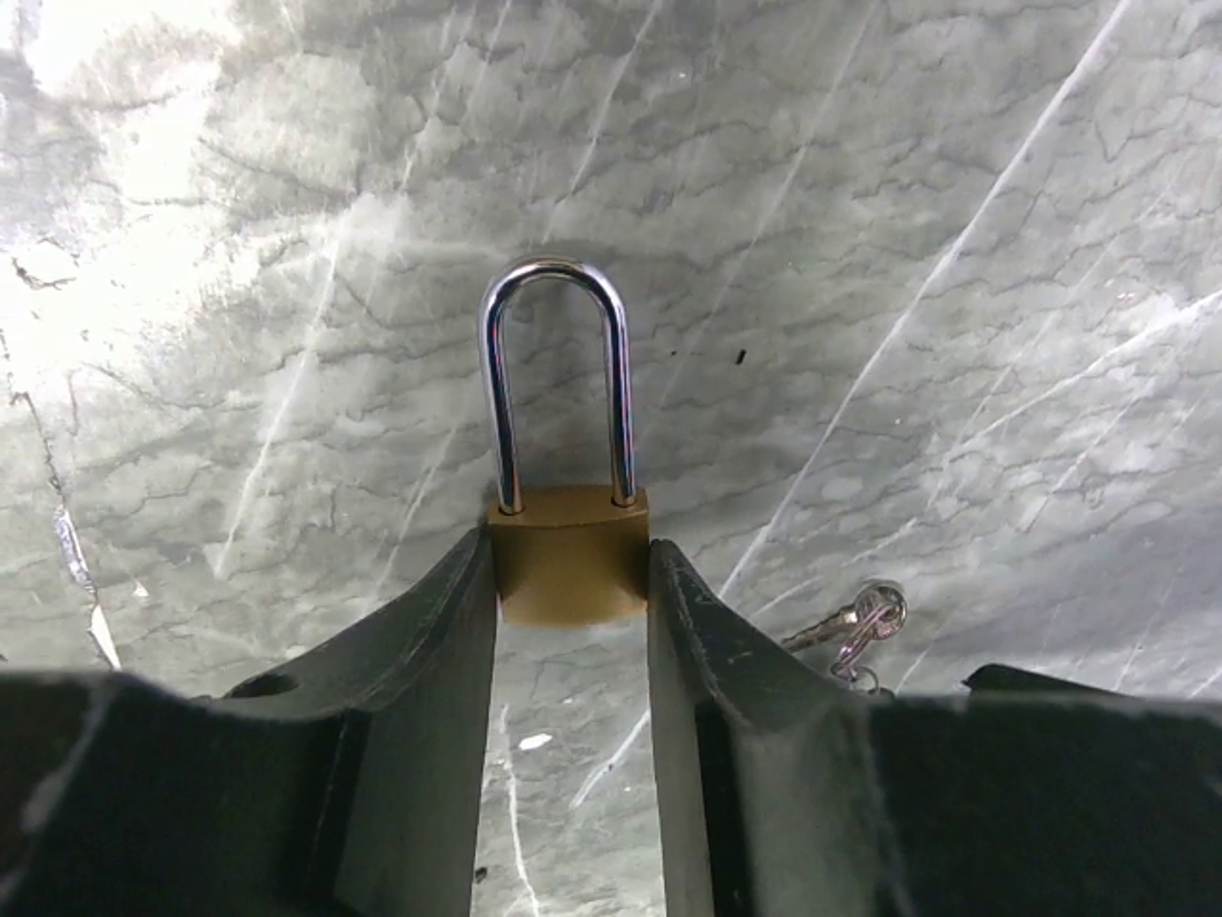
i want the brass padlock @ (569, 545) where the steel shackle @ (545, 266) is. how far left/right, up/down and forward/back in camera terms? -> Left 0.3 cm / up 4.8 cm / back 1.4 cm.
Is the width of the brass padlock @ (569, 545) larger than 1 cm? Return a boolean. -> True
